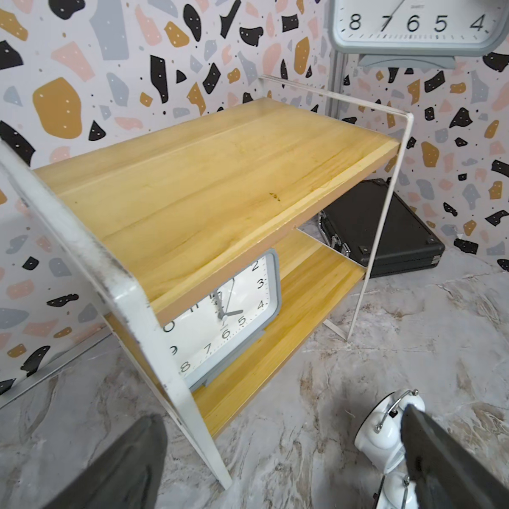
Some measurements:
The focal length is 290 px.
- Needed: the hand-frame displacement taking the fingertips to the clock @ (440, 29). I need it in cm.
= right: 13.3, then up: 14.7, then forward: 23.9
